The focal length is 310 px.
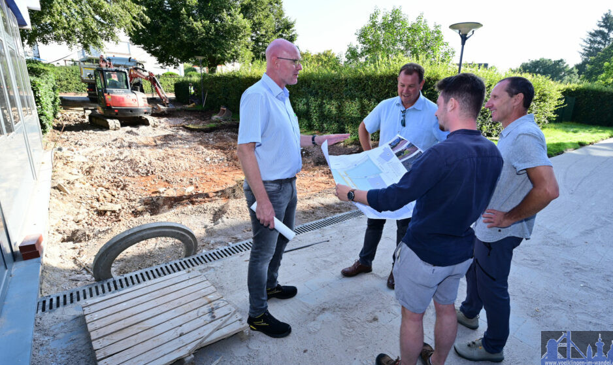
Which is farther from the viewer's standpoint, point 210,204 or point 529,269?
point 210,204

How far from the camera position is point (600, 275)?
3.30 meters

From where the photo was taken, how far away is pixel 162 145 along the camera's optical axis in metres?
10.8

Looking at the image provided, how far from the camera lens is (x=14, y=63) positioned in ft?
19.1

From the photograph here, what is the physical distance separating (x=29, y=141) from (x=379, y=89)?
29.1 feet

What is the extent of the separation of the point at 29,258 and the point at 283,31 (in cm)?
3970

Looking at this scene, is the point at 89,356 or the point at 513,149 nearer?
the point at 513,149

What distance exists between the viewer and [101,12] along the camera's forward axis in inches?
662

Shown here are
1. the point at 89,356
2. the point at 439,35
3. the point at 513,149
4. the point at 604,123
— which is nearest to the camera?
the point at 513,149

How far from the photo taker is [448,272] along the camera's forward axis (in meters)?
1.69

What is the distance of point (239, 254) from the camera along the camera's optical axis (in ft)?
11.9

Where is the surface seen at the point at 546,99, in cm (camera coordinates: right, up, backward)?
(920, 319, -1171)

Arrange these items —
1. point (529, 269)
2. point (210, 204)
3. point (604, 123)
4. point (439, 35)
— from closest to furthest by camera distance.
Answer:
point (529, 269) → point (210, 204) → point (604, 123) → point (439, 35)

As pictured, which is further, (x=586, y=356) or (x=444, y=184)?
(x=586, y=356)

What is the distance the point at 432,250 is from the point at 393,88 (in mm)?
8824

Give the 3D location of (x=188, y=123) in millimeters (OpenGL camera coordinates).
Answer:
(-6115, 3039, -15860)

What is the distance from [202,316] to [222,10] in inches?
1117

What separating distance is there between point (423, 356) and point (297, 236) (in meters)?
2.26

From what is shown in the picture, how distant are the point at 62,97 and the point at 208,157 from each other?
20.7 m

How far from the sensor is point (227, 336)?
227 centimetres

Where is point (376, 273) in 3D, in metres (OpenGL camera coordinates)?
(0.76, -0.97, -3.31)

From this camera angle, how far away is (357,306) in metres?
2.79

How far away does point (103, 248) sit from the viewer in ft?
9.66
